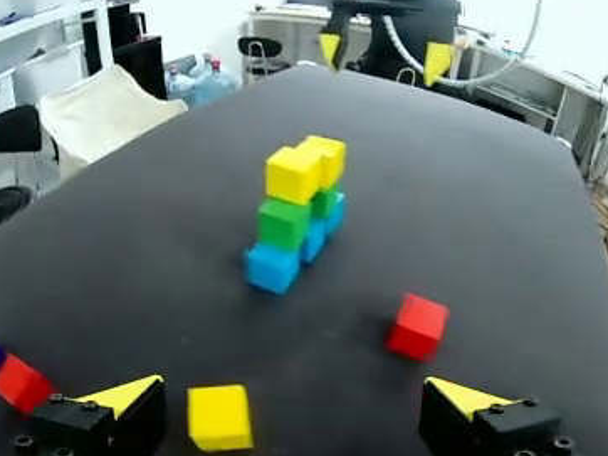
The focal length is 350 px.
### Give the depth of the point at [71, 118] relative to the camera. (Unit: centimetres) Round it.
118

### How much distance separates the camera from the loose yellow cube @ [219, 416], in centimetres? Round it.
17

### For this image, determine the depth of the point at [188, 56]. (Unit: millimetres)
2321

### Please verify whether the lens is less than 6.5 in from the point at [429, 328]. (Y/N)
N.

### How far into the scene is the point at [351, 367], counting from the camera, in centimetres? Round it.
23

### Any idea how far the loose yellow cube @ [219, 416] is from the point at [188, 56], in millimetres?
2685

